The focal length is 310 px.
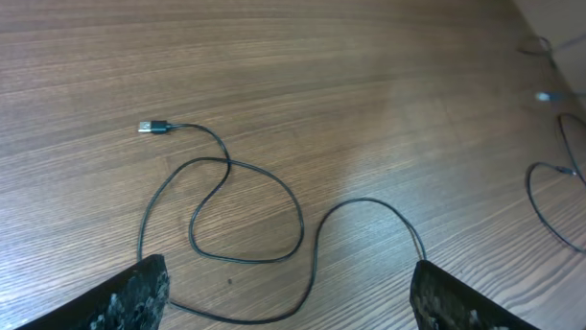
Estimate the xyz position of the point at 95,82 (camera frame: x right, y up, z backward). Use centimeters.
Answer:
(-22.4, 9.4, -35.0)

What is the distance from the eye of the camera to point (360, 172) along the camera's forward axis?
44.2cm

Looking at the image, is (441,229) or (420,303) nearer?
(420,303)

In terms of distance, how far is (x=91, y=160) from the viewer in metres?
0.320

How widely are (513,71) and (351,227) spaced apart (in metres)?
0.601

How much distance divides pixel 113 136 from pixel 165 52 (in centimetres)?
13.1

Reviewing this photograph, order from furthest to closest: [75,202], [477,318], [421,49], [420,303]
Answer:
[421,49]
[75,202]
[420,303]
[477,318]

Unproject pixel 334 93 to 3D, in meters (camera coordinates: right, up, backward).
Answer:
(0.063, 0.109, -0.476)

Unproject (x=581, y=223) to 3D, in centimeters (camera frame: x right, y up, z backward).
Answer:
(56.1, -11.3, -59.7)

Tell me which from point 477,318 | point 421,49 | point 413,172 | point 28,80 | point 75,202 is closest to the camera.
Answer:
point 477,318

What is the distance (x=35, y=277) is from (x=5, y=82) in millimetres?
200

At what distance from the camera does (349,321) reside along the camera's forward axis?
1.189 feet

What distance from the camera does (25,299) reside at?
26.5 cm

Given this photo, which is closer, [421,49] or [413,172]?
[413,172]

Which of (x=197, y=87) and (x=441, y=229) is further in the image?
(x=441, y=229)

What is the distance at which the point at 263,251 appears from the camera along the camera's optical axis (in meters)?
0.354

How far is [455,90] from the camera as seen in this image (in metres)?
0.593

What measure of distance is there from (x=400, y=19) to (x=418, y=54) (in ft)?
0.268

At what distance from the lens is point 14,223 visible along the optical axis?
11.03 inches

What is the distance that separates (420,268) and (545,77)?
912 millimetres

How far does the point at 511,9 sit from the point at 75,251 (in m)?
1.064

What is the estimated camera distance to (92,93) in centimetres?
34.4

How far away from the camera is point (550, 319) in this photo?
0.480 m
